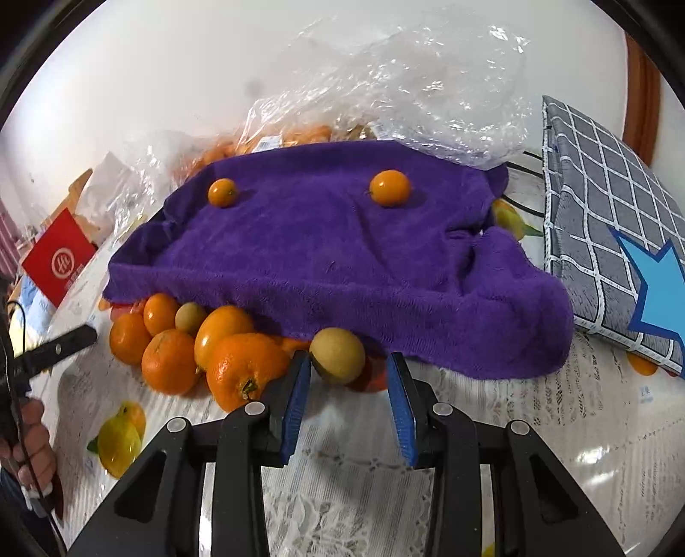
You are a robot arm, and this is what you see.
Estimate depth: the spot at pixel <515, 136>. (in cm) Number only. 18.1
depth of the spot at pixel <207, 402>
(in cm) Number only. 12.9
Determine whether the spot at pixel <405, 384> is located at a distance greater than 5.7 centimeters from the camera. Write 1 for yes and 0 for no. 1
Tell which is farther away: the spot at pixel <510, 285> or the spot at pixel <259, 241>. spot at pixel <259, 241>
